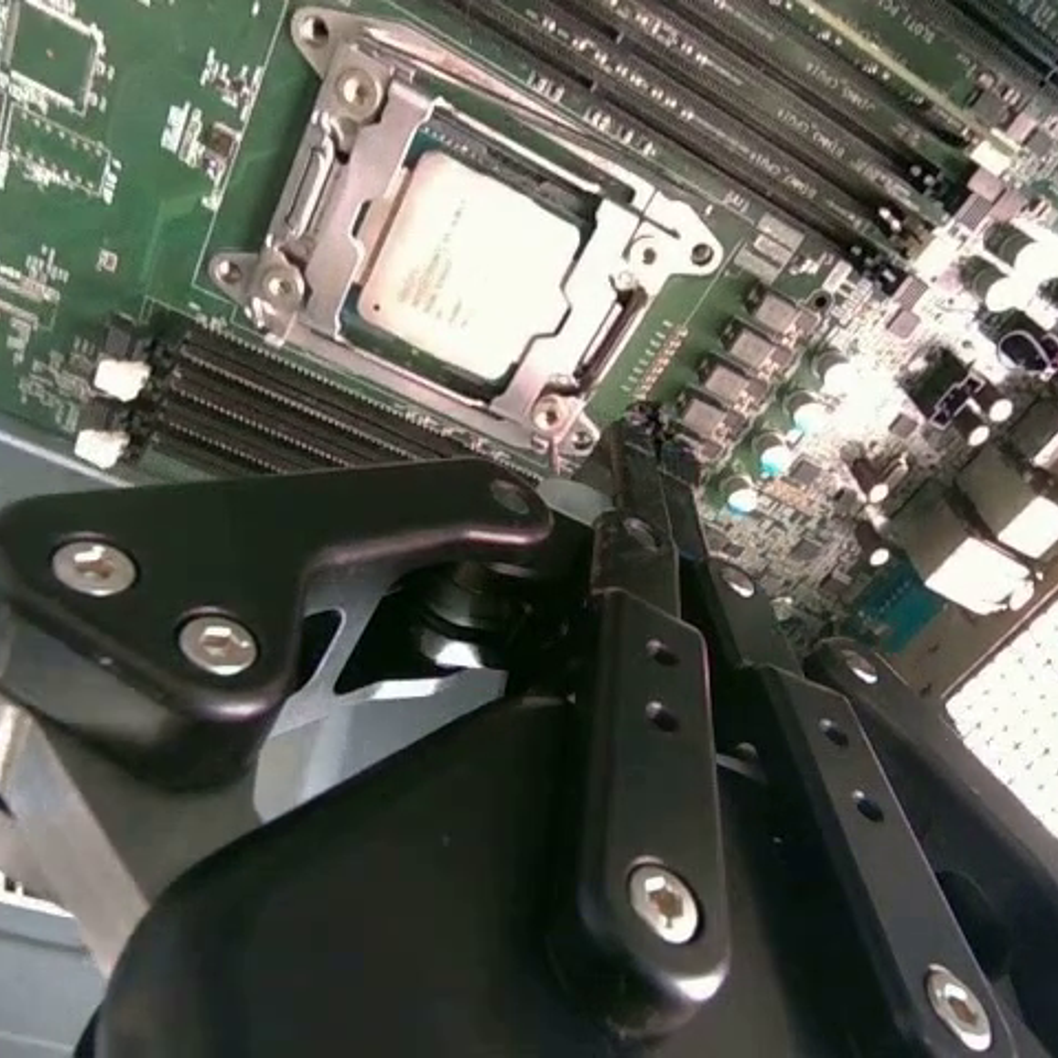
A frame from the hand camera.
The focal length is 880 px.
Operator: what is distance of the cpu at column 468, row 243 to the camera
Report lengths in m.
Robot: It's about 0.19 m away.
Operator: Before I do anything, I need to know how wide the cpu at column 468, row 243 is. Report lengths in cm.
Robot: Somewhere near 4 cm.
